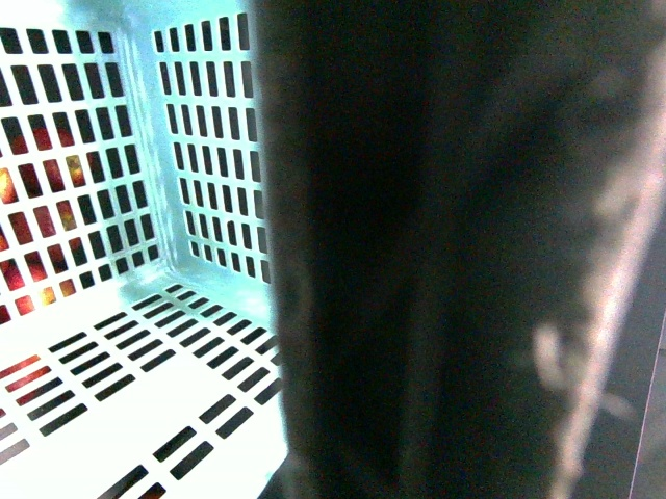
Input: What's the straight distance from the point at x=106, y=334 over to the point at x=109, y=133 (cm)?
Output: approximately 14 cm
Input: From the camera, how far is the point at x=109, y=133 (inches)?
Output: approximately 11 in
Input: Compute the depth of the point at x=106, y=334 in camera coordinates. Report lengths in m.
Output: approximately 0.29 m
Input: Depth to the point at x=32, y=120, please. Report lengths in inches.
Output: approximately 10 in
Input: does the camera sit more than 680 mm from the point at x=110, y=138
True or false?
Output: false
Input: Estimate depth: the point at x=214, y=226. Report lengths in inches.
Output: approximately 13 in
